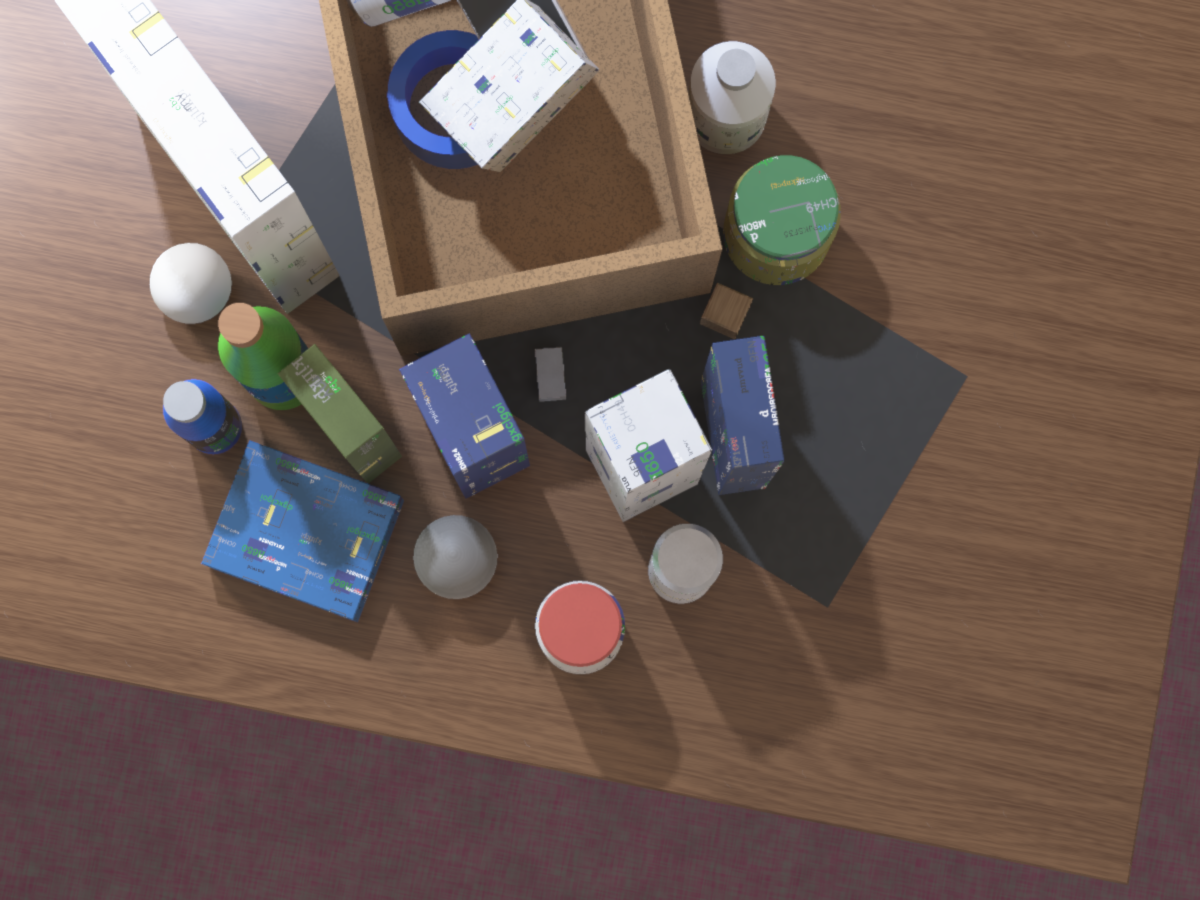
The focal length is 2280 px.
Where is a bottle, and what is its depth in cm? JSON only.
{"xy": [731, 96], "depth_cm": 178.6}
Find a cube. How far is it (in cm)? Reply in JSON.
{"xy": [726, 311], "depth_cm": 184.9}
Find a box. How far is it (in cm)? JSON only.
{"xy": [646, 445], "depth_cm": 164.1}
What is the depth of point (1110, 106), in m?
1.905
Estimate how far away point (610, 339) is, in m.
1.878
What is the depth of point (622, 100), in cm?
190.0
